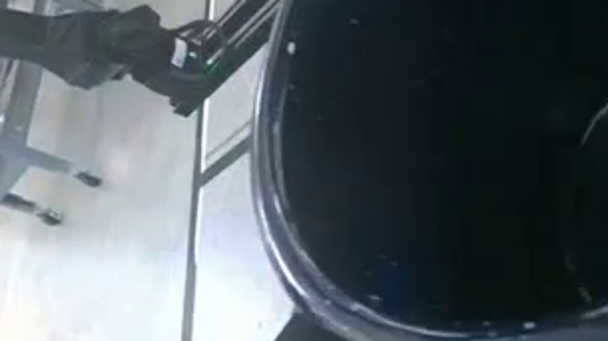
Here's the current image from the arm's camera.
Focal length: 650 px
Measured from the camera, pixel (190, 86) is 72.5 centimeters away.
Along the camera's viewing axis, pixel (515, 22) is 15.7 centimeters out.
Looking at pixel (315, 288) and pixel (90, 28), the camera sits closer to pixel (315, 288).
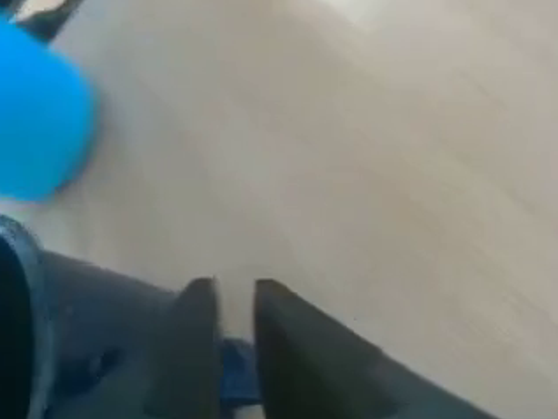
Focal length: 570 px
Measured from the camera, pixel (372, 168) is 20.3 centimeters away.
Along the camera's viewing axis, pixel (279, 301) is 9.3 centimeters out.
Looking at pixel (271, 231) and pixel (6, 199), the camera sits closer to pixel (271, 231).
